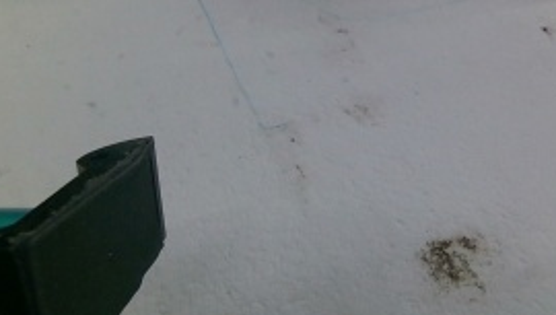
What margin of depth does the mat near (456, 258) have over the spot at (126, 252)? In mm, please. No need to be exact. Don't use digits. Seventy-two millimetres
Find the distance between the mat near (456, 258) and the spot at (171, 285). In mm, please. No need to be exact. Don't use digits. Ninety-six millimetres
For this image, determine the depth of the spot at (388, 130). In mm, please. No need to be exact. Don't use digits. One hundred eighty-seven millimetres
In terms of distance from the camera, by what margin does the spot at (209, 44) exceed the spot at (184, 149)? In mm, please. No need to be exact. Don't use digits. Thirty-eight millimetres
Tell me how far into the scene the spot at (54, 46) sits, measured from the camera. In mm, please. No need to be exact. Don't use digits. Two hundred nineteen millimetres
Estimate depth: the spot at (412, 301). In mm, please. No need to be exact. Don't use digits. One hundred forty-five millimetres
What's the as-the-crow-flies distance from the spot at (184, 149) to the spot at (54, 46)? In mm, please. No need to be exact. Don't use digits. Ninety-one millimetres
